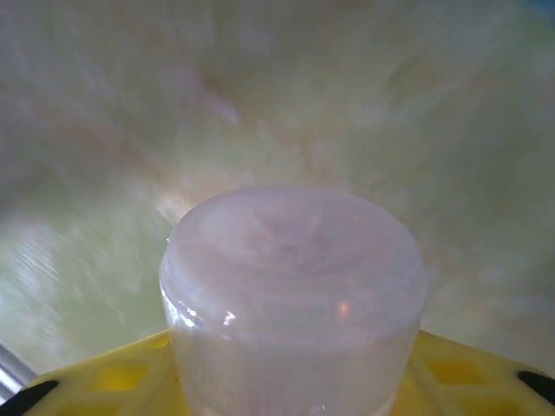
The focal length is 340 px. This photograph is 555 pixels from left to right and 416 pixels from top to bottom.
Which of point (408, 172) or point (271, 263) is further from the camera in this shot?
point (408, 172)

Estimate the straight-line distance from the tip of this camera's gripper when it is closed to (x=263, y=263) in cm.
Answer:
2.6

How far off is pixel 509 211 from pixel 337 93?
8.1cm

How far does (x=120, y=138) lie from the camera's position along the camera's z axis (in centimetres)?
15.7

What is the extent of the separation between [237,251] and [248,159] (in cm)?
5.0

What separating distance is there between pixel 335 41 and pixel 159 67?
0.076 m

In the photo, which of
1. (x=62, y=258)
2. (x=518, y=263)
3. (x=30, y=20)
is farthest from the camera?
(x=62, y=258)

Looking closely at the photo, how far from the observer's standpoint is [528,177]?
0.415ft

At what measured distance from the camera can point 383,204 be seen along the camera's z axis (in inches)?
5.46

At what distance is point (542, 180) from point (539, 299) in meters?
0.048

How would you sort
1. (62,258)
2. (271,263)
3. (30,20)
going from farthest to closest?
(62,258) → (30,20) → (271,263)

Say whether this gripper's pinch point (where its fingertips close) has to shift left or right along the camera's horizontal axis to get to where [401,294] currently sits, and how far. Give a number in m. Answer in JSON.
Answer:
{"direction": "right", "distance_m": 0.038}

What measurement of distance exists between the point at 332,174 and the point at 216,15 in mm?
82

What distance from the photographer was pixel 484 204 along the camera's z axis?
0.131 metres

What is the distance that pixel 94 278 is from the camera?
0.574ft

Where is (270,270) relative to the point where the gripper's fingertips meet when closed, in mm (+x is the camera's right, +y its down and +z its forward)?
(-5, -16, 16)

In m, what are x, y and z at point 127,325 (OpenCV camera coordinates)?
(-0.080, 0.061, 0.176)

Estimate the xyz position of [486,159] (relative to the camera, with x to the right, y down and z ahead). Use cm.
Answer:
(7.9, -1.9, 12.8)

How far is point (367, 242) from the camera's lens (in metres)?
0.113

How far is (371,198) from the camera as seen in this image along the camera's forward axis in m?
0.139

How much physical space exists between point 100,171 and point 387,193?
134mm

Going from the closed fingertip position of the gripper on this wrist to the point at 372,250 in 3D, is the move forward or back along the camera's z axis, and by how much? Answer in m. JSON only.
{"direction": "forward", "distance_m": 0.020}

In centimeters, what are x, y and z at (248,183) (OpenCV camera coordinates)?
(-1.4, -1.1, 14.9)

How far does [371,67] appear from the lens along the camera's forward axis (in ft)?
0.427

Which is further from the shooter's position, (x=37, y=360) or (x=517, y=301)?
(x=37, y=360)

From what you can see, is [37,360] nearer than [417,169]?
No

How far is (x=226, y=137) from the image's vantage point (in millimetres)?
147
